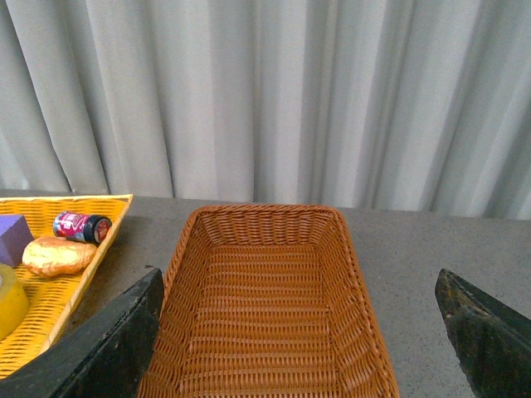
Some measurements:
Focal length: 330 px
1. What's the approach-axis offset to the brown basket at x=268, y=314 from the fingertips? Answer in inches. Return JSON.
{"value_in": 8.6}
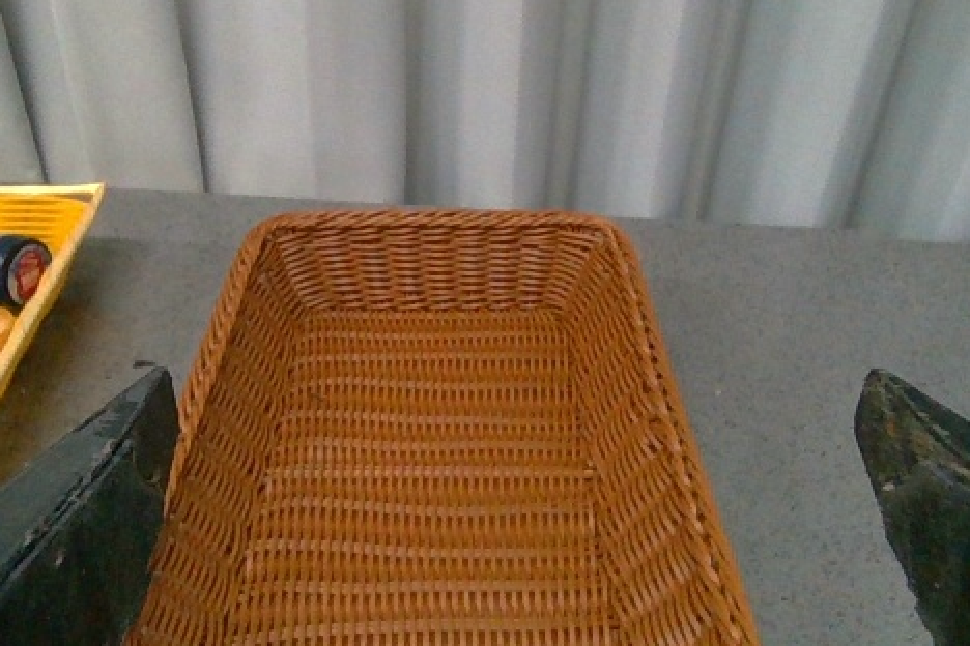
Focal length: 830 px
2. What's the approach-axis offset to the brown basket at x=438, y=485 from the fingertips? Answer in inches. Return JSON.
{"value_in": 8.6}
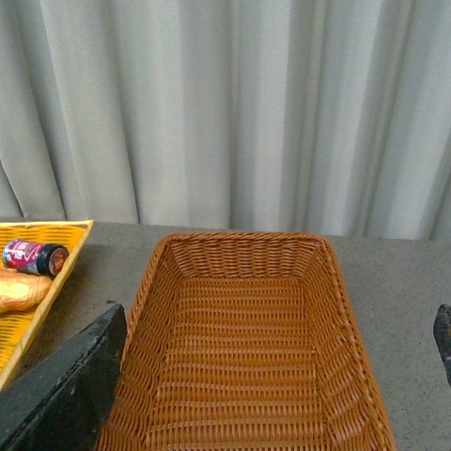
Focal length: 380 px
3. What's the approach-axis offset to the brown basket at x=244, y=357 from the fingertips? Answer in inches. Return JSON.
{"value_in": 8.5}
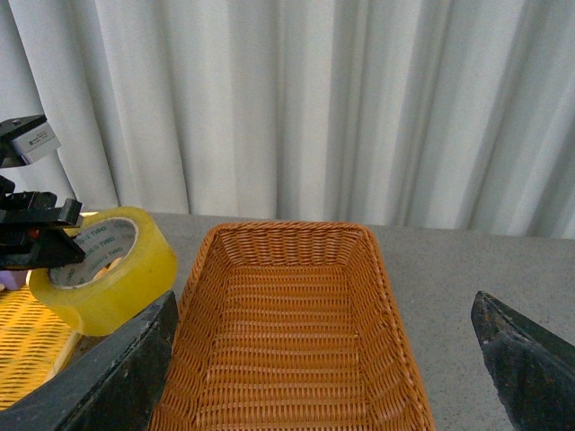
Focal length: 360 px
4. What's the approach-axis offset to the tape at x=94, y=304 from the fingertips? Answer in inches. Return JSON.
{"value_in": 5.3}
